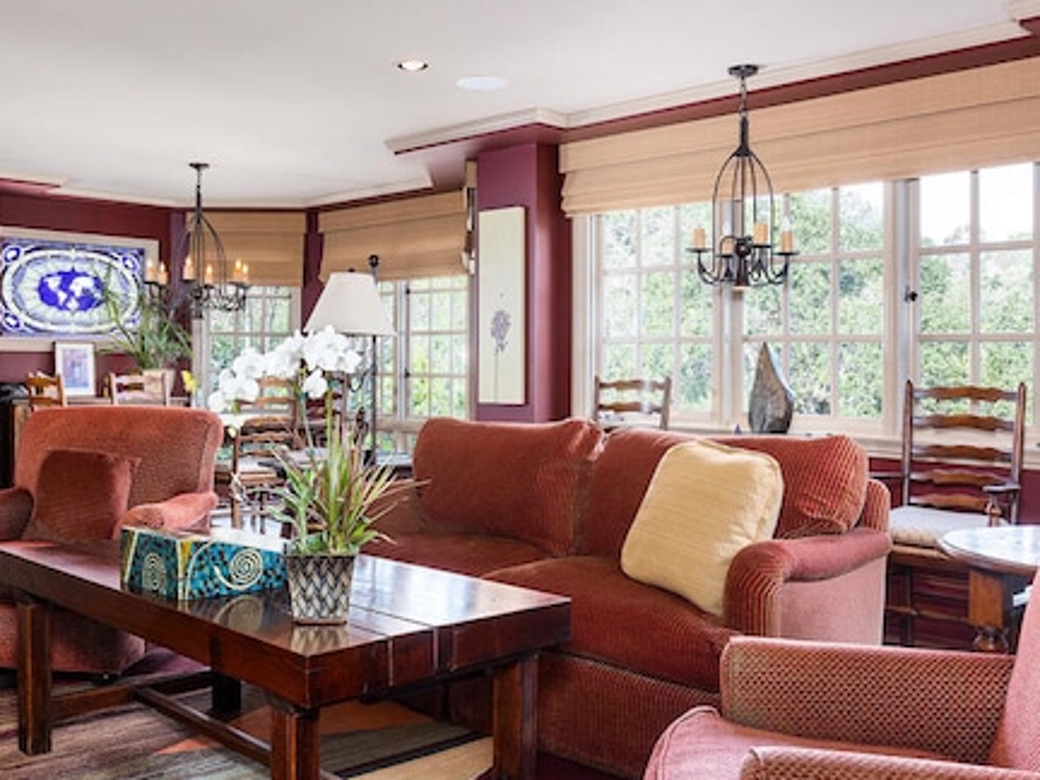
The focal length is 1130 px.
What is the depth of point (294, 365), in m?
2.258
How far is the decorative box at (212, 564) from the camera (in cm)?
257.2
